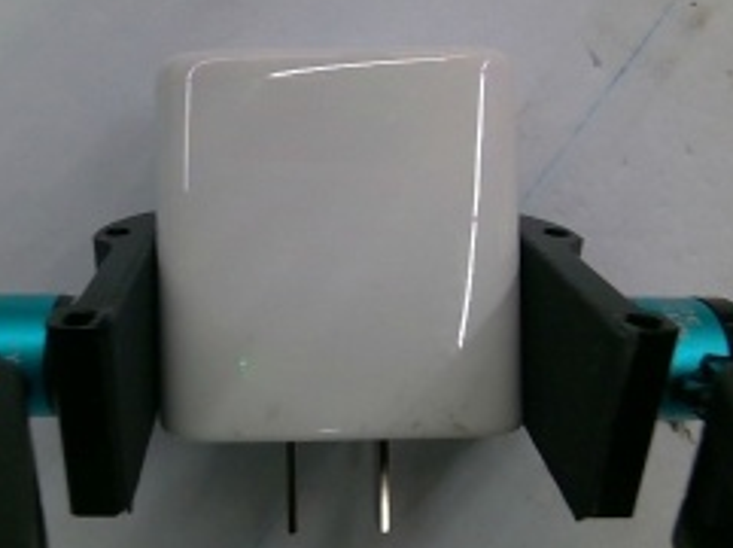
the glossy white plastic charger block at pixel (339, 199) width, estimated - 4.3 cm
